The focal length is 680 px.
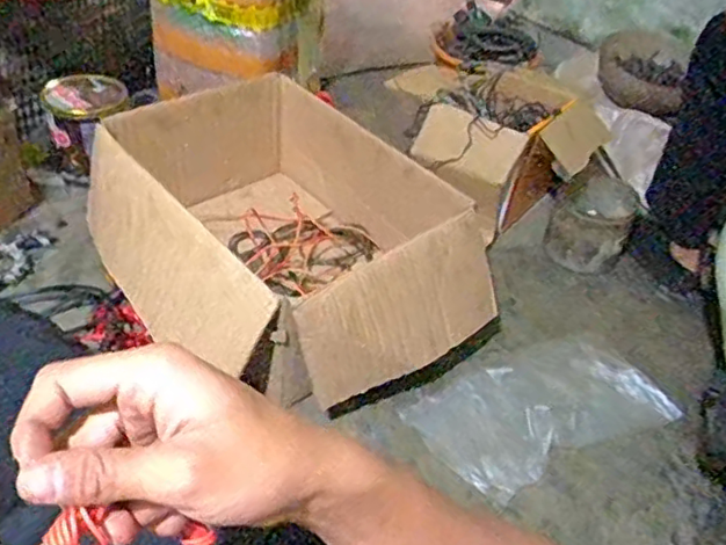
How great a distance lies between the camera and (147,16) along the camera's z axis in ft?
4.39

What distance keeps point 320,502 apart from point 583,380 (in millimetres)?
779

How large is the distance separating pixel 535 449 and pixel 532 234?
0.44m

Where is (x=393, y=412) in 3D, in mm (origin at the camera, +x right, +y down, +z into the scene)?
(43, 194, 946)

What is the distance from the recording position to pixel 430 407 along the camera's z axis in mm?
955

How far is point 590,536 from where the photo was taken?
846 millimetres

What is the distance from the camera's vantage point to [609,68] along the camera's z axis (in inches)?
57.29

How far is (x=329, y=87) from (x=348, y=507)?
1408mm

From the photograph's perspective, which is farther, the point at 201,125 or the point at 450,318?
the point at 201,125

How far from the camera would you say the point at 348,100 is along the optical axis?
1536 mm

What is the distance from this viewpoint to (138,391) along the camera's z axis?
27.3cm

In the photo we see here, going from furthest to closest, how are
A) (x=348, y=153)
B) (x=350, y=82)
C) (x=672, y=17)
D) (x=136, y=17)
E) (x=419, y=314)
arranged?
1. (x=672, y=17)
2. (x=350, y=82)
3. (x=136, y=17)
4. (x=348, y=153)
5. (x=419, y=314)

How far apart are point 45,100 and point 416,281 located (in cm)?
77.3

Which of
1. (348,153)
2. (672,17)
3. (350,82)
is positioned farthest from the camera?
(672,17)

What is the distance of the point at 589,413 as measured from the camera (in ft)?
3.18

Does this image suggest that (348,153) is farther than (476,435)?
Yes

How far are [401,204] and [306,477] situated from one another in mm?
848

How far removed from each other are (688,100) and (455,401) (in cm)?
76.5

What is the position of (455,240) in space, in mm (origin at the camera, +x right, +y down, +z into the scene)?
(128, -44, 946)

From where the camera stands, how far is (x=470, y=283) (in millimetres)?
983

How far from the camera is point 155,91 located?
144.4cm

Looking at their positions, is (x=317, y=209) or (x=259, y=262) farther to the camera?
(x=317, y=209)

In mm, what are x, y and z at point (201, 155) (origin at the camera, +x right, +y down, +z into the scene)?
(-291, -210, 1226)
